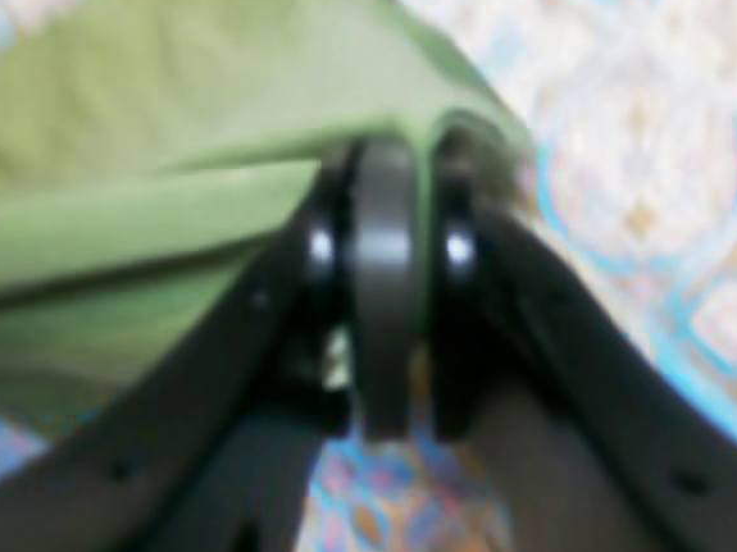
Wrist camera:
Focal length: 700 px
Q: Give me the range from the camera to the spot at x=5, y=520. In cm, please. Number only.
A: 5.6
Q: Looking at this photo, what's the depth of the spot at x=606, y=54? In cm, please. Number only.
A: 30.6
Q: Estimate depth: the spot at x=195, y=359. In cm, please. Number only.
A: 7.6
Q: Find the distance between the spot at x=695, y=144 and the camera. In cm, please. Number only.
A: 27.8
Q: Could you figure out which of the spot at x=180, y=468 and the spot at x=708, y=396 is farther away?
A: spot at x=708, y=396
Q: Work out how far the spot at x=5, y=433 is from the camera's viewpoint. In cm, please. Number only.
A: 37.7
